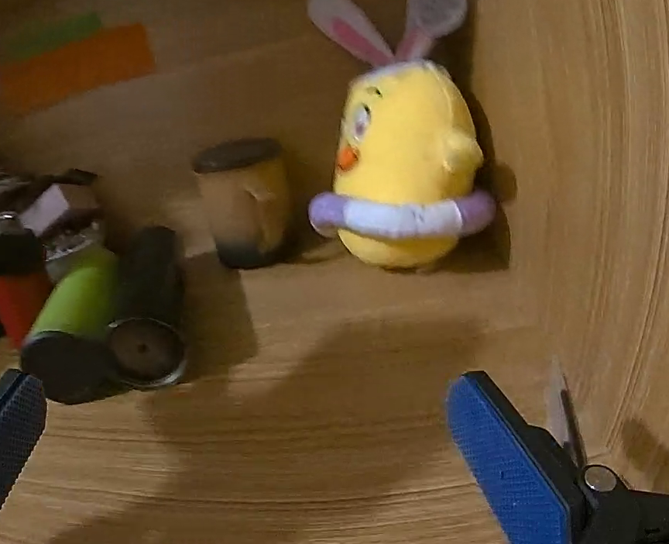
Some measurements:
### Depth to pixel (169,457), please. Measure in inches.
It's roughly 10.5 inches from the lens.

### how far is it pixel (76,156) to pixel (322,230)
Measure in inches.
12.7 inches or so.

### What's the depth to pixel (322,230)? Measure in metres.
I'd estimate 0.452 metres.

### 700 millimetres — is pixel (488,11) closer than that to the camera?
Yes.

